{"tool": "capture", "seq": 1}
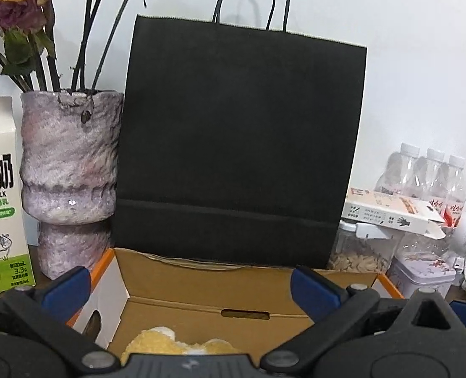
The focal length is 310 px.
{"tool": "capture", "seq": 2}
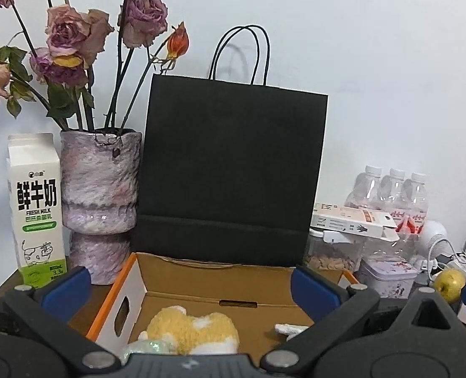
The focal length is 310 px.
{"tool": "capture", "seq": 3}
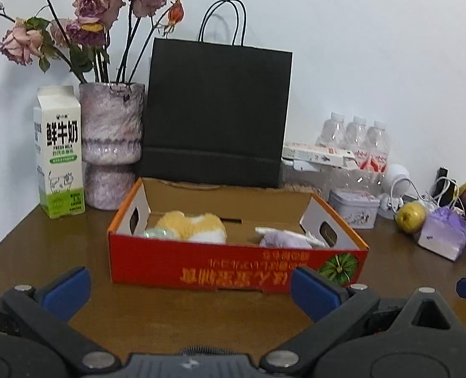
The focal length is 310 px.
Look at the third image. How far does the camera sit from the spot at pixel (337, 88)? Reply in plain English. The camera is 67.6 cm from the spot at pixel (337, 88).
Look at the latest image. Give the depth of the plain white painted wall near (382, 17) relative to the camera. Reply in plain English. It's 63.5 cm away.
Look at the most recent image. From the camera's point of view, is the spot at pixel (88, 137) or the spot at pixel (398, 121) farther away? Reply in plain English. The spot at pixel (398, 121) is further.
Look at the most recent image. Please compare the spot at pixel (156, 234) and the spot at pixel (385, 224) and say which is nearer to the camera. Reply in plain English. The spot at pixel (156, 234), by the look of it.
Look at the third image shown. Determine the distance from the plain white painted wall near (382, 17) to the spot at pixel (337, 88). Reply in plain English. My estimate is 24.1 cm.
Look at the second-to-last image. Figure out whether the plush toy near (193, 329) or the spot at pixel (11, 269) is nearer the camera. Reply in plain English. The plush toy near (193, 329), it seems.
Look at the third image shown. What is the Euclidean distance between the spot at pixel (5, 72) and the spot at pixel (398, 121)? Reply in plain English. roughly 96.8 cm
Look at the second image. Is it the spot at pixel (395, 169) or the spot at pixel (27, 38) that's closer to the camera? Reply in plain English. The spot at pixel (27, 38), by the look of it.
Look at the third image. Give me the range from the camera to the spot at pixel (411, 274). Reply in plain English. About 46.1 cm from the camera.
